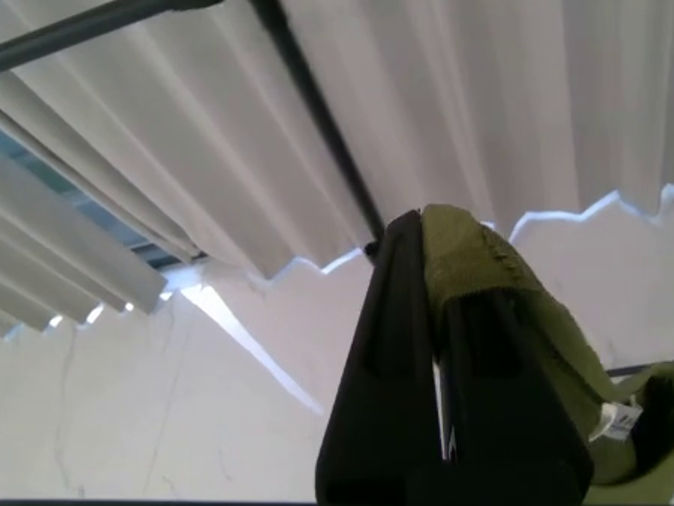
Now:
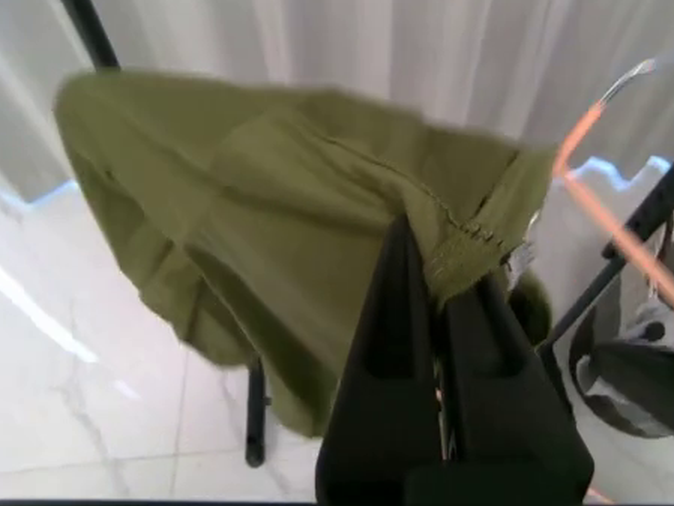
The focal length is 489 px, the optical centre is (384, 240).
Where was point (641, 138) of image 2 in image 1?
out of view
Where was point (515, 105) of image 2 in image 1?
out of view
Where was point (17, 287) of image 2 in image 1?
[267, 351]
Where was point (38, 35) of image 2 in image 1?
[269, 146]
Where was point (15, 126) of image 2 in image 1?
[256, 220]
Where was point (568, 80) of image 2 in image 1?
out of view
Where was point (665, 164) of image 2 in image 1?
out of view
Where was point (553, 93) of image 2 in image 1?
out of view
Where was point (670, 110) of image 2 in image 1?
out of view
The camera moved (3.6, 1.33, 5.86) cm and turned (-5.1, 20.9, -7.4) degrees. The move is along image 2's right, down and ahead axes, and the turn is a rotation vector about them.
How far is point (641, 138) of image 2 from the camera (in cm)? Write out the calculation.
In image 1: out of view, so can't triangulate
Depth ~ 145.6 cm
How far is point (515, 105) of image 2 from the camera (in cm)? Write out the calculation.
In image 1: out of view, so can't triangulate
Depth ~ 128.1 cm
